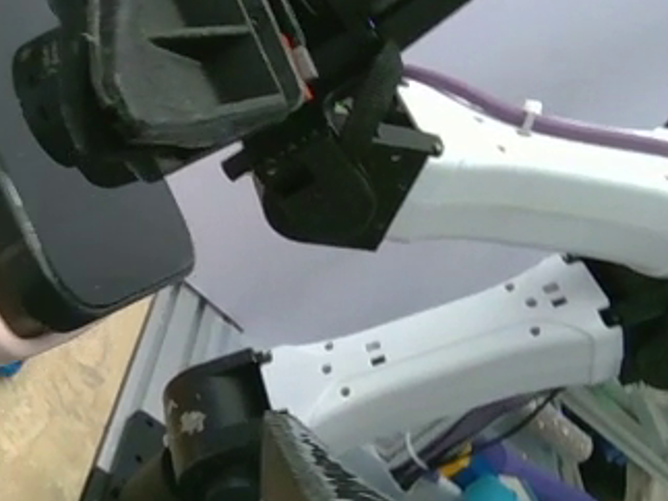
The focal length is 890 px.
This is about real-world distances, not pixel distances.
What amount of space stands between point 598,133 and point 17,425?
39.5 centimetres

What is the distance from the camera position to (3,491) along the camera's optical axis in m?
0.524

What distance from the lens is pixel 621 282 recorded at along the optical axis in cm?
51.6

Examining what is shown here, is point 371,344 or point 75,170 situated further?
point 371,344

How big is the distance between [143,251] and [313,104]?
7.26 inches

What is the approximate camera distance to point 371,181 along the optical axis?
0.382 m

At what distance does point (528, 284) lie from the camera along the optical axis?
1.764 ft

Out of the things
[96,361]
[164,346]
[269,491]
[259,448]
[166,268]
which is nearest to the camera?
[269,491]

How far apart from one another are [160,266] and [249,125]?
0.067 meters

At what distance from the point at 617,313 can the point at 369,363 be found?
135 millimetres

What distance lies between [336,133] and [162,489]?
0.292 m

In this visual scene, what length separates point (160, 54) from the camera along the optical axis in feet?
0.669

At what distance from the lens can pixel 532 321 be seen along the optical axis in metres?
0.522

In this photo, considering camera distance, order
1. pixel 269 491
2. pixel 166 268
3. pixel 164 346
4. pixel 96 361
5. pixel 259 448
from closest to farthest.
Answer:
1. pixel 269 491
2. pixel 166 268
3. pixel 259 448
4. pixel 96 361
5. pixel 164 346

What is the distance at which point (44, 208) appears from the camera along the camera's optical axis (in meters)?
0.134

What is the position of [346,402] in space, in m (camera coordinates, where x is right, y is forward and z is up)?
(0.005, 0.512, -0.086)

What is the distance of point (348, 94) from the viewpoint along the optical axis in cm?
35.4

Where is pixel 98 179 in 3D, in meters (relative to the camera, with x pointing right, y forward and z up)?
(-0.046, 0.169, 0.014)

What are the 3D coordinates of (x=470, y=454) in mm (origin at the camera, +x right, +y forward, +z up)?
(131, 914, -203)

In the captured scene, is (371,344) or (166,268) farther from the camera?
(371,344)

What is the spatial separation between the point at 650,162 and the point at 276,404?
230 millimetres

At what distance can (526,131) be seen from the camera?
43.3 centimetres

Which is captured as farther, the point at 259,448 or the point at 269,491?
the point at 259,448
